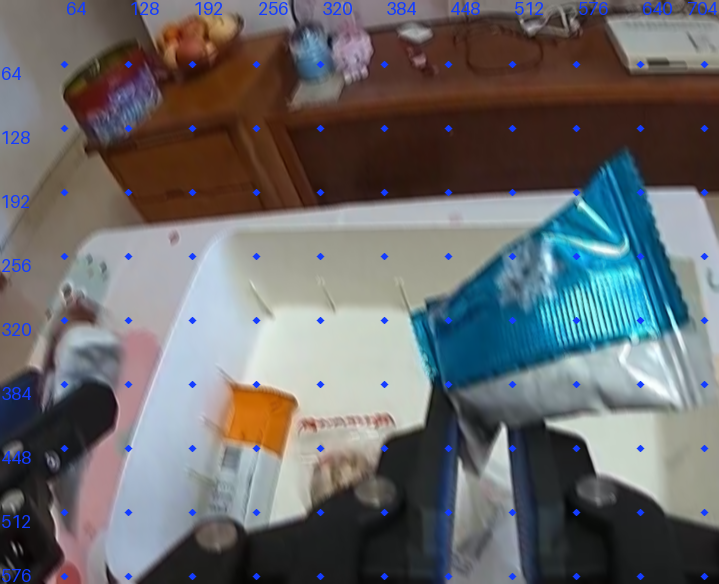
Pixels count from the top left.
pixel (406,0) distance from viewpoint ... 49 inches
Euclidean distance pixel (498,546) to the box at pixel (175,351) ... 9 inches
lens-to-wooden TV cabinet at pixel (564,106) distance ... 39 inches
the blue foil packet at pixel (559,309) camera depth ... 3 inches
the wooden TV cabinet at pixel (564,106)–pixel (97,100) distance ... 42 inches
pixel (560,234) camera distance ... 3 inches
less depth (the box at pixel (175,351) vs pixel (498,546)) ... pixel (498,546)
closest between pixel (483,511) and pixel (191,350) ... pixel (483,511)
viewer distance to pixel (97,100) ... 40 inches
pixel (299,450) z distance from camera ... 13 inches
